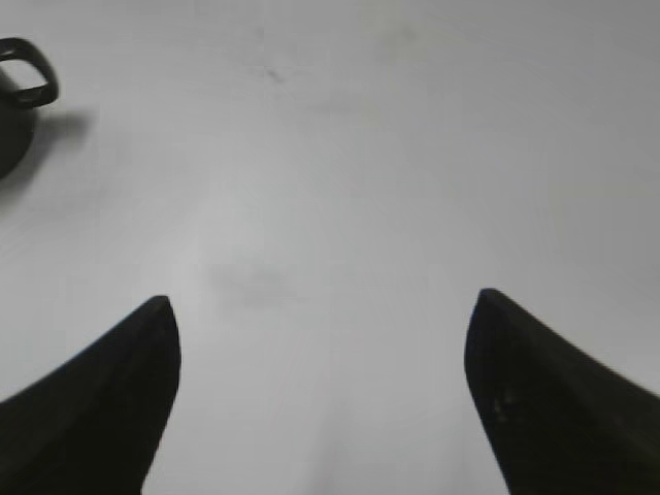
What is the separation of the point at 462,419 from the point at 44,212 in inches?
11.68

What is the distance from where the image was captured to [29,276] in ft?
1.047

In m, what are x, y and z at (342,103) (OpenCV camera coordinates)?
(0.008, -0.091, 0.368)

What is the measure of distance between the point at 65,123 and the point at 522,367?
1.143ft

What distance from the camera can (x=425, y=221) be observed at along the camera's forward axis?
13.73 inches

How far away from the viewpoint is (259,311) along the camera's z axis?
0.324m

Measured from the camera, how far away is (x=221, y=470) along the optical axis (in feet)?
0.977

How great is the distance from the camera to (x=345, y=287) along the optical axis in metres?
0.332

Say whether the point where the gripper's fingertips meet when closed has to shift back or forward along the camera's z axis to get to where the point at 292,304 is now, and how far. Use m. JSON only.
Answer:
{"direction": "forward", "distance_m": 0.206}

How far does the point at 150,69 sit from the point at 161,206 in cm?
10.4

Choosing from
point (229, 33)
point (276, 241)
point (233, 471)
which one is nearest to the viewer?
point (233, 471)

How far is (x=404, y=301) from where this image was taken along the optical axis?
333 millimetres

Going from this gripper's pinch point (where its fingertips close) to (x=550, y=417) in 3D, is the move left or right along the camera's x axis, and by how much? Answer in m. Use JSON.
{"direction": "right", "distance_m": 0.038}

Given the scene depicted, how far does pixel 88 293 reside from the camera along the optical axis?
12.55 inches

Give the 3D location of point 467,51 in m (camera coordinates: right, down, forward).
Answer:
(0.103, -0.135, 0.387)

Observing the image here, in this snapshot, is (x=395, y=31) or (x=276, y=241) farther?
(x=395, y=31)

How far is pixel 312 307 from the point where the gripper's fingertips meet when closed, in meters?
0.208

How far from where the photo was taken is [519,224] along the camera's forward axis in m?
0.353

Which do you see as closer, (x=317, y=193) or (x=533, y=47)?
(x=317, y=193)

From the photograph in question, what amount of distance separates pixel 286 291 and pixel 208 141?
11.8 cm

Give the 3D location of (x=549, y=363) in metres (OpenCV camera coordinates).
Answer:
(0.037, 0.023, 0.087)

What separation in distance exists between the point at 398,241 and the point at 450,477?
14.8cm

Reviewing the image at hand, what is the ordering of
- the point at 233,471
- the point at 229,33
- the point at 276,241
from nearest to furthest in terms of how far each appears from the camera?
the point at 233,471 → the point at 276,241 → the point at 229,33

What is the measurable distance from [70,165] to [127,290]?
0.312 ft

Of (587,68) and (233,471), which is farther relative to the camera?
(587,68)

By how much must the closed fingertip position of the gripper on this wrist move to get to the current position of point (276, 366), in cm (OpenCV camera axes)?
(-3.3, 6.0, 19.4)

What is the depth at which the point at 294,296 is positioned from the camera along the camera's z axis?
328 millimetres
